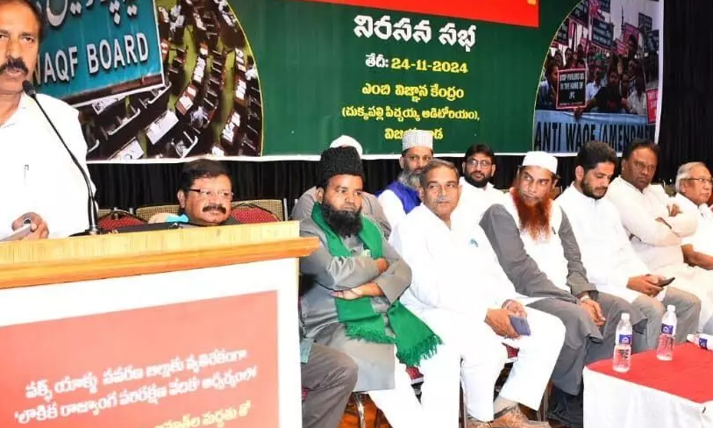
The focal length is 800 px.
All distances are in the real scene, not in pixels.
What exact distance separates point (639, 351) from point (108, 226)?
251 cm

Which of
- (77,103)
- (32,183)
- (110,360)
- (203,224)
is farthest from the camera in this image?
(77,103)

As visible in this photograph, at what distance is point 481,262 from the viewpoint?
3590 millimetres

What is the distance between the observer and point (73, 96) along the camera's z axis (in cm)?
420

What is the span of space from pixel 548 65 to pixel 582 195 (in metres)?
2.61

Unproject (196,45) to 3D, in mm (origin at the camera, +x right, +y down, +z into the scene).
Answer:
(-939, -988, 4637)

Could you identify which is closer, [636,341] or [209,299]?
[209,299]

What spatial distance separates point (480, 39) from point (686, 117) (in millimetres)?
2982

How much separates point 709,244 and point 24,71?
415 cm

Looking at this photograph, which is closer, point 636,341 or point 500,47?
point 636,341

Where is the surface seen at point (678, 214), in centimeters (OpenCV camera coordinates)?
(184, 0, 461)

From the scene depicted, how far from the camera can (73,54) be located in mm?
4191

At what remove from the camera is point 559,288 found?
12.0 ft

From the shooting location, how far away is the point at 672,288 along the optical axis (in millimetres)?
4162

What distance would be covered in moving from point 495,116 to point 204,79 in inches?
99.0

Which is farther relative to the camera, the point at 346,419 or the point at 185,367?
the point at 346,419

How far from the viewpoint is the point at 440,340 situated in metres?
3.04

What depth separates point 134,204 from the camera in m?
4.56

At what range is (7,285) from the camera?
4.25 ft

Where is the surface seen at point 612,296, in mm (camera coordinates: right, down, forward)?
(1217, 393, 3832)

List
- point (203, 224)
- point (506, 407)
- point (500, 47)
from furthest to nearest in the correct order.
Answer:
point (500, 47) > point (506, 407) > point (203, 224)

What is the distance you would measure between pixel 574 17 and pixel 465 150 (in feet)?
5.50

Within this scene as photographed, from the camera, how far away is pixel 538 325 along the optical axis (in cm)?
334
